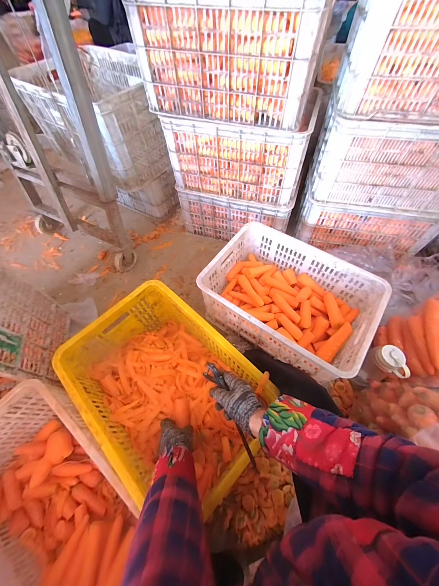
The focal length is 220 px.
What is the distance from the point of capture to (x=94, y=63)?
3.558ft

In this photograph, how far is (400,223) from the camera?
0.859 meters

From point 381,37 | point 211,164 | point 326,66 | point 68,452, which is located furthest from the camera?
point 326,66

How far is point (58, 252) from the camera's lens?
3.923 ft

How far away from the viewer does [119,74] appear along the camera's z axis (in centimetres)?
104.7

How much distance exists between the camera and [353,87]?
58.4cm

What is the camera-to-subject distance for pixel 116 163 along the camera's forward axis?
88.6 cm

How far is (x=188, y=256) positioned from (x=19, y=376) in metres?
0.781

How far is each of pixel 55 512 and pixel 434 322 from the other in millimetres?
1180

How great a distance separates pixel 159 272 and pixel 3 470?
2.718ft

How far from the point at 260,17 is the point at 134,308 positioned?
0.797m

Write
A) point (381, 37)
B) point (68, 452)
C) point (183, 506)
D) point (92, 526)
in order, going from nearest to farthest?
point (183, 506) < point (381, 37) < point (92, 526) < point (68, 452)

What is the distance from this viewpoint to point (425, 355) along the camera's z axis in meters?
0.667

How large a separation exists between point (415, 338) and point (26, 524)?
123.2cm

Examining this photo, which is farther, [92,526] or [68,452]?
[68,452]

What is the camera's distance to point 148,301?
2.462 feet

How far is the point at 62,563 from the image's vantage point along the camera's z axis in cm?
53.3

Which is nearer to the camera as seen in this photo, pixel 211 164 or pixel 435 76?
pixel 435 76

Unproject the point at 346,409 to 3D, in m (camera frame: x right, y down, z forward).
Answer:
(0.419, 0.385, 0.742)

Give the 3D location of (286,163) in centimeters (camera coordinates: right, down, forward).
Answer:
(22.7, -43.5, 75.6)

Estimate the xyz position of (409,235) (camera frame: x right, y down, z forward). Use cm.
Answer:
(75.8, -22.8, 89.5)

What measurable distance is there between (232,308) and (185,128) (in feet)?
2.081

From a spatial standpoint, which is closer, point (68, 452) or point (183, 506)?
point (183, 506)
